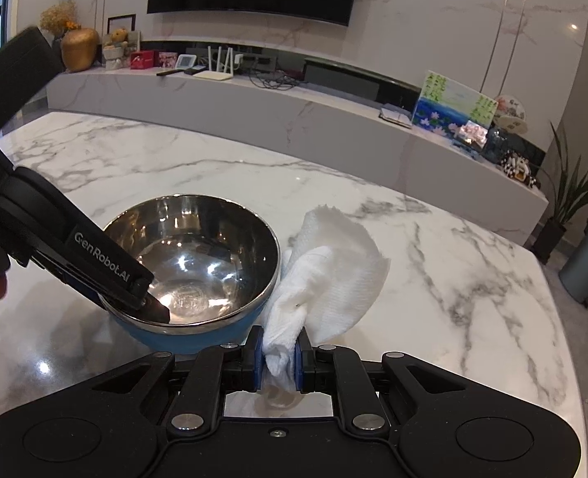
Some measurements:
Operator: what depth is the towel at x=330, y=279 at
No need to be exact. Answer in a sentence.
Robot: I'd estimate 15cm.
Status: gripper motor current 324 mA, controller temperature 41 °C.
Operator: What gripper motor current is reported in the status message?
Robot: 324 mA
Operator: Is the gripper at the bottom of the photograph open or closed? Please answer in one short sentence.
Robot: The gripper is closed on the white material.
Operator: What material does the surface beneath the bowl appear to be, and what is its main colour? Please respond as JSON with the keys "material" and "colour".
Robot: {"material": "marble", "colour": "white"}
Operator: The marble table at x=446, y=250 from the towel at x=330, y=279, distance? No need to be exact. Tell me briefly.
Robot: ~30cm
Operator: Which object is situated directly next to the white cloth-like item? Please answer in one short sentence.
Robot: A metal bowl with a blue exterior is next to the white item.
